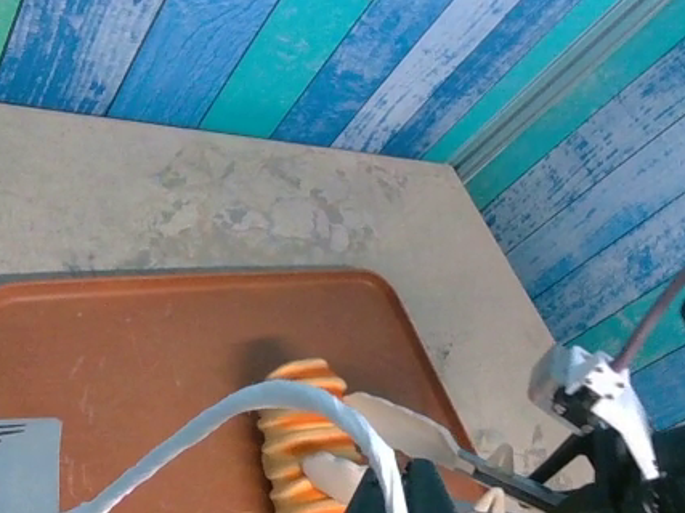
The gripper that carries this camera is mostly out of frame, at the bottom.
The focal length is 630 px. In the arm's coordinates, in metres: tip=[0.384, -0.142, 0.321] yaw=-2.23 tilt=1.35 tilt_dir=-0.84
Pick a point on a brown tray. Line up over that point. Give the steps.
Brown tray: at (116, 356)
Where the gripper would land: below the picture
Offset right in the picture ≈ -0.003 m
Offset up in the picture ≈ 0.216 m
Picture right, in the arm's axes = (cos(yaw), sin(yaw)) = (cos(-2.23), sin(-2.23)) = (-0.612, -0.790)
Picture up, in the arm's axes = (-sin(yaw), cos(yaw)) = (0.790, -0.612)
Move = offset right × picture right + offset up × picture up = -0.003 × (-0.612, -0.790) + 0.216 × (0.790, -0.612) = (0.172, -0.130) m
Target = tip + move = (0.384, -0.142) + (0.172, -0.130) = (0.556, -0.272) m
Distance to move = √(0.172² + (-0.130)²) = 0.216 m
Lined up before the move (within 0.02 m)? 0.216 ≥ 0.02, so no
